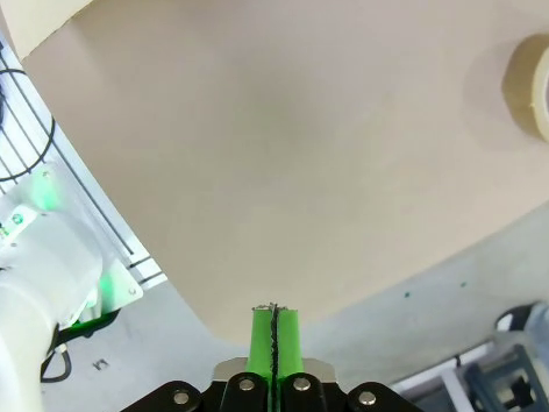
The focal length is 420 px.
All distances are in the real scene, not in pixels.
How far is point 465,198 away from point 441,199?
0.029 metres

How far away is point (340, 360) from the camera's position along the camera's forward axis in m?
1.649

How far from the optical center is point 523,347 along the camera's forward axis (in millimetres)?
1709

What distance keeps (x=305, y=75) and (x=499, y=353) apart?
1881 mm

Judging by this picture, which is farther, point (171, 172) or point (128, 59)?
point (171, 172)

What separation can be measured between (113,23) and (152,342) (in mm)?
1468

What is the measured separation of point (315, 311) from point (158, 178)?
22.1 cm

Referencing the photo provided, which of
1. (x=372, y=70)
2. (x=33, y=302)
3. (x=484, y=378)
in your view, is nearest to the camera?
(x=372, y=70)

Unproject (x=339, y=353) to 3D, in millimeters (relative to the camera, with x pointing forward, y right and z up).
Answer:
(1631, 266, -593)

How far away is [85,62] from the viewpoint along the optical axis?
0.341m

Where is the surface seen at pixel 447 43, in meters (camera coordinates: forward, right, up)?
(0.353, 0.162, 0.152)

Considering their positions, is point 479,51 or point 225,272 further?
point 225,272

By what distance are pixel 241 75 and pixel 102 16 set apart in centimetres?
13.6

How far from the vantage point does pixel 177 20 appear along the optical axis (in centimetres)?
33.5

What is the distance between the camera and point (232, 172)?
1.283ft

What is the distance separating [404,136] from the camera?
1.267 ft

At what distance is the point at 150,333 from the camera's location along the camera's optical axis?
5.111ft

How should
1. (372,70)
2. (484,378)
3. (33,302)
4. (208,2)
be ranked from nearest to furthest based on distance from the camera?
1. (208,2)
2. (372,70)
3. (33,302)
4. (484,378)

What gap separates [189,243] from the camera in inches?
16.36

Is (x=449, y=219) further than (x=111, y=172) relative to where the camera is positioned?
Yes

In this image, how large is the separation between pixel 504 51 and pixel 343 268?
10.97 inches

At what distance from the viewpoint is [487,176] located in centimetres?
40.6

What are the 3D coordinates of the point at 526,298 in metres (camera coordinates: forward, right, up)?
(1.608, 1.117, -0.394)
